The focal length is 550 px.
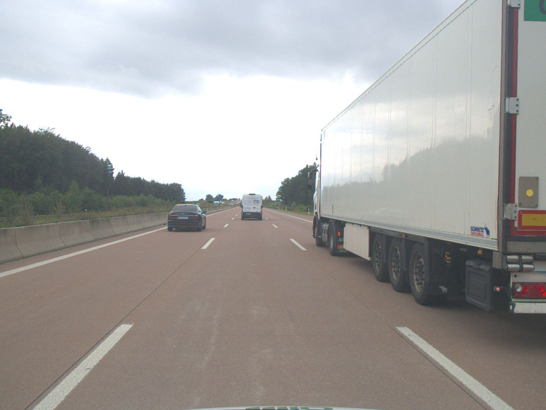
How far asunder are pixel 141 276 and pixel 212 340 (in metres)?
5.70

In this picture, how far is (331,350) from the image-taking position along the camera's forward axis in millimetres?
5895

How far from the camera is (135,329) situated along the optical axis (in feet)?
22.2

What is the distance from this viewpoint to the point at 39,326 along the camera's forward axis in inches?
270

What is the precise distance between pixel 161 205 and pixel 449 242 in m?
42.2

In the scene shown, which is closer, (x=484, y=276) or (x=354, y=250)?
(x=484, y=276)

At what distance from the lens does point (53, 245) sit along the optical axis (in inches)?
679

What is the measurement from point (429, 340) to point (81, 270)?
8618 mm

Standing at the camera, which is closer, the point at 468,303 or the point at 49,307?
the point at 468,303

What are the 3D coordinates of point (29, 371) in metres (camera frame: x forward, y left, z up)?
(4.97, 2.22, -1.45)

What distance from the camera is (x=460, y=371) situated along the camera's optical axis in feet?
17.1

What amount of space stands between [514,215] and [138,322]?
469cm

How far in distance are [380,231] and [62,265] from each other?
298 inches

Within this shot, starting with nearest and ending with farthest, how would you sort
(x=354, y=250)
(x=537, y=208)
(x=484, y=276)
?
(x=537, y=208) < (x=484, y=276) < (x=354, y=250)

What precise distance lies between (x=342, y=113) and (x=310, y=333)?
9712mm

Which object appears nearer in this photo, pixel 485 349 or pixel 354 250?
pixel 485 349

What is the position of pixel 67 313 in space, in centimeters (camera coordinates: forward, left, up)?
(766, 288, -144)

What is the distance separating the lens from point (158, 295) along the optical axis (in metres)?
9.23

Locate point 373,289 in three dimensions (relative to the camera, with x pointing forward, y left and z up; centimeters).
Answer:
(1017, -184, -149)

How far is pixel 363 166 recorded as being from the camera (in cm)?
1265

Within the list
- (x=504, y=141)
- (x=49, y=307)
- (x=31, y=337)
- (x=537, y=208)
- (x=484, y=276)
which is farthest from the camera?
(x=49, y=307)

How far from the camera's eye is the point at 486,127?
629 cm

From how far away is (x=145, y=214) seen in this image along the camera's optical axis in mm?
33966
